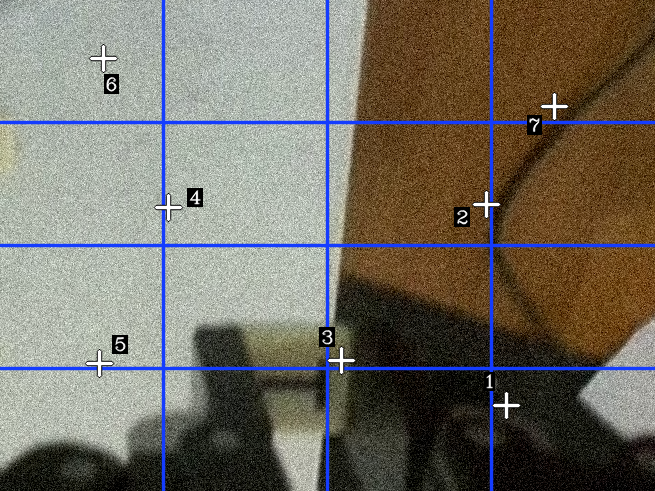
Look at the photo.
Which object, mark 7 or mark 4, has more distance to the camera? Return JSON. {"result": "mark 7"}
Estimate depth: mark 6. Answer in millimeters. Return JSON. {"result_mm": 308}
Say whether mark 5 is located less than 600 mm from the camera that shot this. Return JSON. {"result": true}
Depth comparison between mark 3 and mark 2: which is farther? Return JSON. {"result": "mark 2"}
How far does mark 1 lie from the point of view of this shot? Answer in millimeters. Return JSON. {"result_mm": 1282}
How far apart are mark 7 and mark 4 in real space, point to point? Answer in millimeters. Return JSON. {"result_mm": 822}
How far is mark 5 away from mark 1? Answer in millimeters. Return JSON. {"result_mm": 977}
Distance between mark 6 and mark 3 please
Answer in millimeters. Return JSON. {"result_mm": 175}
